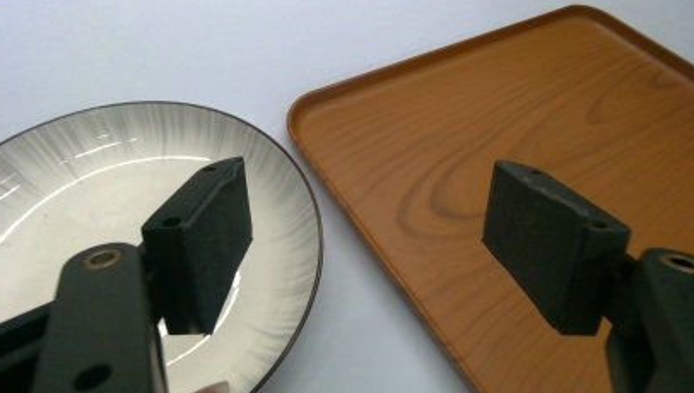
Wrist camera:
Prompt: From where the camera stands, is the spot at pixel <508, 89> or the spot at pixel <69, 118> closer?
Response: The spot at pixel <69, 118>

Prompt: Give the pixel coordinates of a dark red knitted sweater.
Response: Not in view

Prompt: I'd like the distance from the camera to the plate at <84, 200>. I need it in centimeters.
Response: 20.3 cm

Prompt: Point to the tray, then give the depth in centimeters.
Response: <460, 159>, 26.1 cm

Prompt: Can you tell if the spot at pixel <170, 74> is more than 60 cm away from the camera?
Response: No

